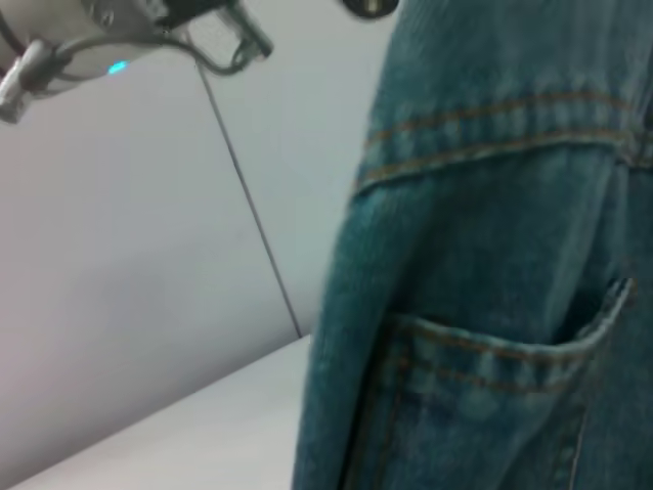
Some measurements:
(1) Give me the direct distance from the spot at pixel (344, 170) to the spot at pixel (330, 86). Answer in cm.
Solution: Approximately 9.2 cm.
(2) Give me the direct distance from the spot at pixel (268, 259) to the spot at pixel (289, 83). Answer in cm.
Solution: Approximately 18.9 cm.
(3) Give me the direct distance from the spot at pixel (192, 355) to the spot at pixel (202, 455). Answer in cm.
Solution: Approximately 15.0 cm.
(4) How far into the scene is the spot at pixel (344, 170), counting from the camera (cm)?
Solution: Approximately 69.8 cm.
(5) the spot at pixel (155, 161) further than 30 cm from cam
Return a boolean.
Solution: True
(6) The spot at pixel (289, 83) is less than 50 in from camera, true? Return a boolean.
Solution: True
